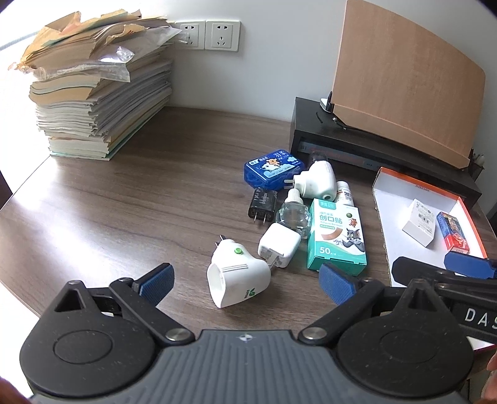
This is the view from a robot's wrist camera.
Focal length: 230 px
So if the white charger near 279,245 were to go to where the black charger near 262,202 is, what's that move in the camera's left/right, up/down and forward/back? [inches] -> left: 0.6, up: 2.0 and forward: 2.2
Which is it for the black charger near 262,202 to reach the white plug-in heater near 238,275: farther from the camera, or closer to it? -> closer
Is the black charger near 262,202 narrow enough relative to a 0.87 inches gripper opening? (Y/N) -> N
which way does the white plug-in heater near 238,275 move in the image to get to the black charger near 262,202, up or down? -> up
